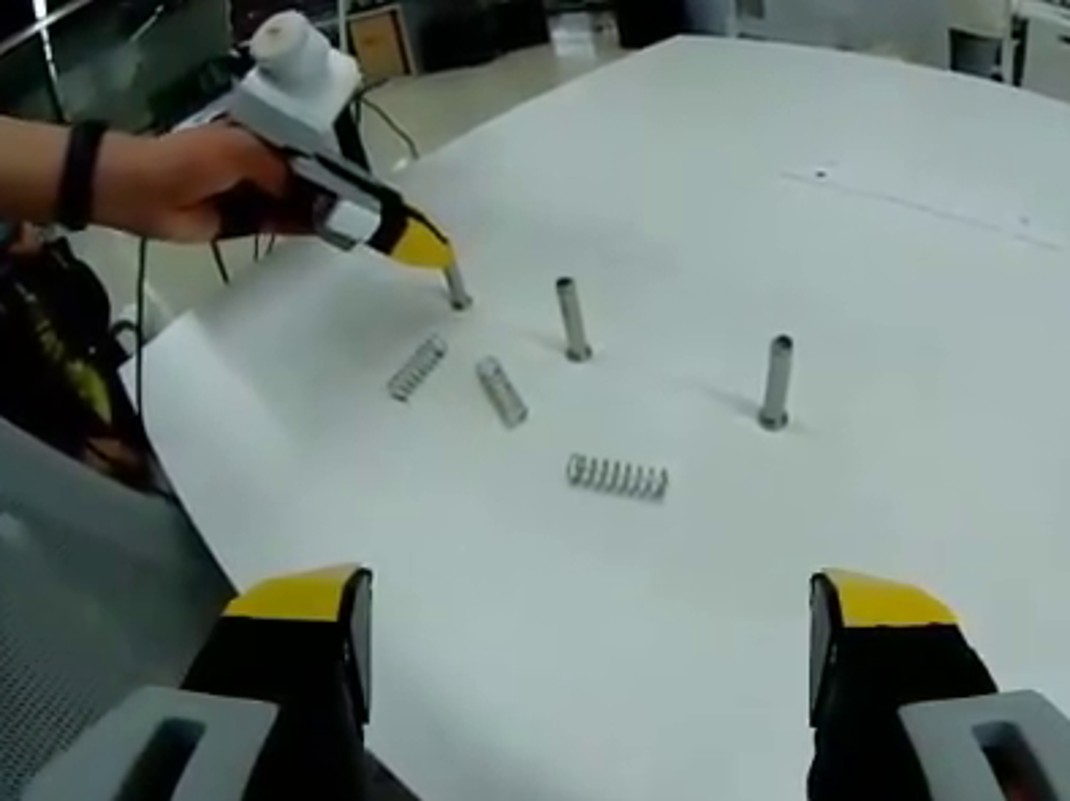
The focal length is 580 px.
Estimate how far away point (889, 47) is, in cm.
104.9
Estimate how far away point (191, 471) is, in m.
0.339
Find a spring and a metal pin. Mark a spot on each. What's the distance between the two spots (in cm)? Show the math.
Spring: at (590, 473), depth ≈ 29.8 cm
Metal pin: at (566, 283), depth ≈ 34.3 cm
Offset in the image plane ≈ 10.5 cm
Depth offset = 34.3 − 29.8 = 4.5 cm
Straight-line distance = √(offset in the image plane² + depth offset²) = √(10.5² + 4.5²) = 11.4 cm
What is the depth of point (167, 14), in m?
4.003
